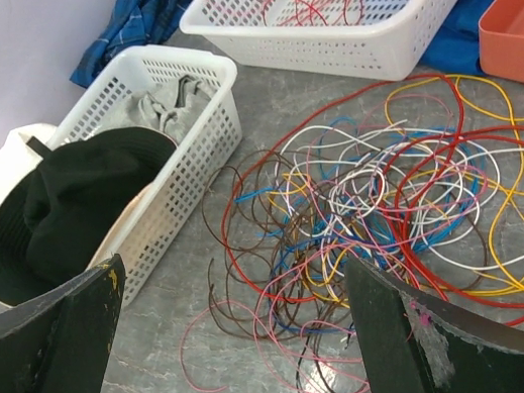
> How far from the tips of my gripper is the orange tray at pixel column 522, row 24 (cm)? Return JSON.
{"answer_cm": 43.8}
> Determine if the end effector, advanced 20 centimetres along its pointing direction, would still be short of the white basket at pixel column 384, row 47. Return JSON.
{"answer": true}
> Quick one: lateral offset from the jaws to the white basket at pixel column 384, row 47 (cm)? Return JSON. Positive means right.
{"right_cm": 13.9}
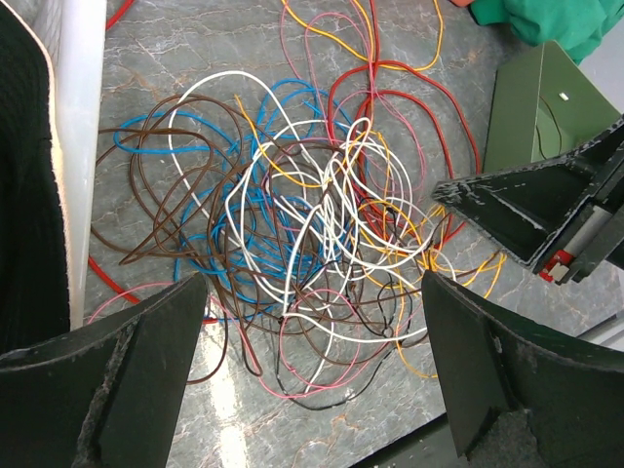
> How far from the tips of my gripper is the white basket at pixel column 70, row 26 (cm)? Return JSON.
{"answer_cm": 13.3}
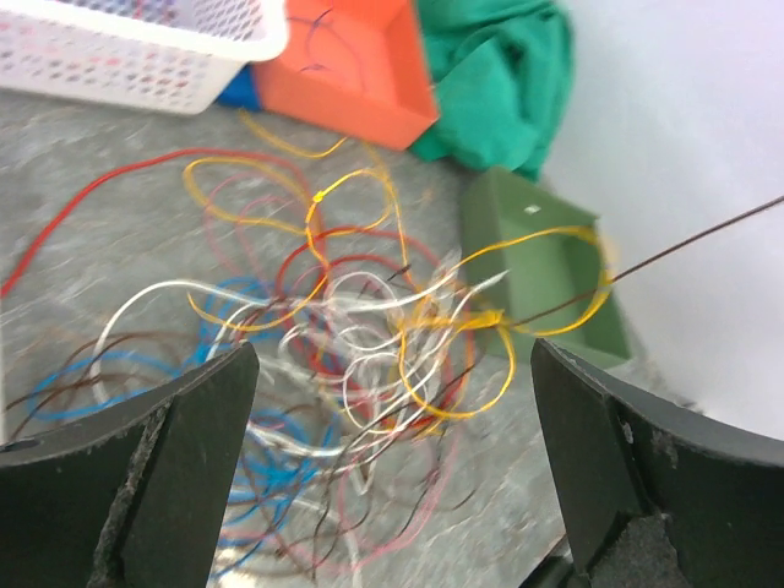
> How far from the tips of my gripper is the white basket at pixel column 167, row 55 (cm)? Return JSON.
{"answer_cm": 27.1}
